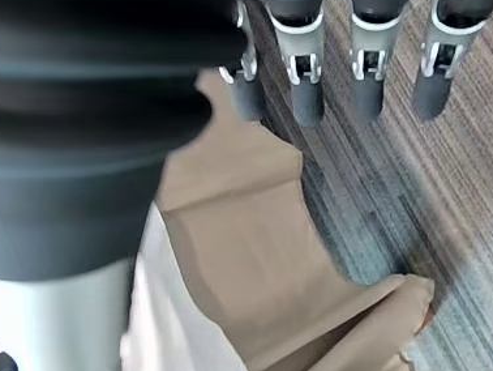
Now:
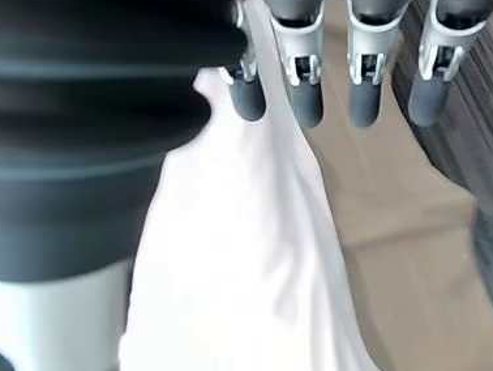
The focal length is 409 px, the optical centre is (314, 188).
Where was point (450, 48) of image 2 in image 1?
on the gripper
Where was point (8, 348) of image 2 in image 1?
on the gripper
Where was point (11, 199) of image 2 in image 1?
on the gripper
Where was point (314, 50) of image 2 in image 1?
on the gripper
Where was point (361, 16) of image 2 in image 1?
on the gripper
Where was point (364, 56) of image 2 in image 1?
on the gripper
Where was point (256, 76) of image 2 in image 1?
on the gripper
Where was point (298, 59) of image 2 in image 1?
on the gripper
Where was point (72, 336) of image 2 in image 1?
on the gripper
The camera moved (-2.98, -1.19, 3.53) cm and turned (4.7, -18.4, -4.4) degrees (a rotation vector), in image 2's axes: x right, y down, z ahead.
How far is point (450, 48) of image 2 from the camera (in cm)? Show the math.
Match in image 1: it moves with the camera, so can't triangulate
Depth ≈ 12.6 cm
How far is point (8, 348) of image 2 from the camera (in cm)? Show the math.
Match in image 1: it moves with the camera, so can't triangulate
Depth ≈ 6.9 cm
